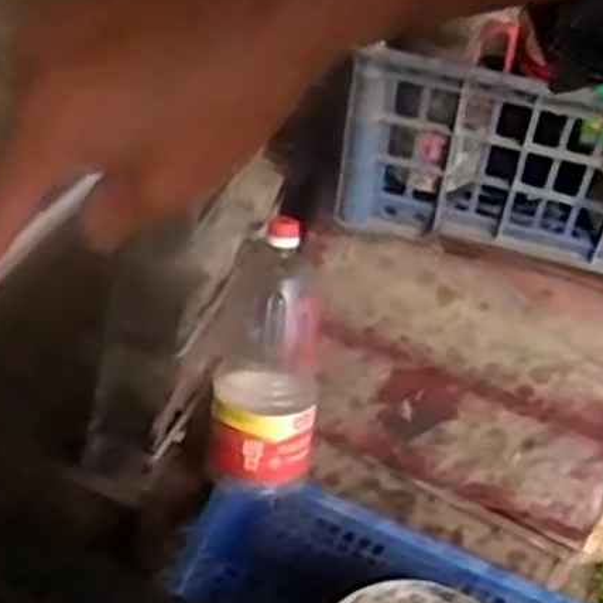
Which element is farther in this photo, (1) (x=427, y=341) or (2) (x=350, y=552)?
(2) (x=350, y=552)

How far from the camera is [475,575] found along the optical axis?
1.207 meters

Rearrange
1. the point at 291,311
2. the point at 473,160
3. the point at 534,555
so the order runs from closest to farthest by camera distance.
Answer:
the point at 473,160, the point at 291,311, the point at 534,555

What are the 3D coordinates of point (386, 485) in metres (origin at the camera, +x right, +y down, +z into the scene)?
(0.104, 0.225, 1.294)

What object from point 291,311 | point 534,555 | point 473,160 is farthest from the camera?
point 534,555

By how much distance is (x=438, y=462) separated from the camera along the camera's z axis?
1195mm

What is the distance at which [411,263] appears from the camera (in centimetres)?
115.8

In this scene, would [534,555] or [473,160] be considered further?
[534,555]

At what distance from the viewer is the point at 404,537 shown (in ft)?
3.953

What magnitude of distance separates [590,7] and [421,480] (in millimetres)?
957

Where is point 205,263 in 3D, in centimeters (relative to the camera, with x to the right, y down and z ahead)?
(-9.8, -3.8, 108.7)

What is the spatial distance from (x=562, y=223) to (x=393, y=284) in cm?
20.7

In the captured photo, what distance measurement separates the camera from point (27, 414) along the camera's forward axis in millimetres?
1333

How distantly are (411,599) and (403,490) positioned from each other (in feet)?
0.460

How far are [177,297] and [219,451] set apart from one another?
18.3cm

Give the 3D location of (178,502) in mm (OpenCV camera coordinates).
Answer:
(-147, 241, 1261)

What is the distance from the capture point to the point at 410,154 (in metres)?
1.033

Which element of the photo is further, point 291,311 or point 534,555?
point 534,555

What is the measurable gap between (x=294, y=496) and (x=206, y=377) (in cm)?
17.0

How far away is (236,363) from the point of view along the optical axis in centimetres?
122.0

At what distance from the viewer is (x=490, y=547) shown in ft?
4.156

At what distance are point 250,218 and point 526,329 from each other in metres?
0.317

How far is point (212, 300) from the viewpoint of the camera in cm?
109.8
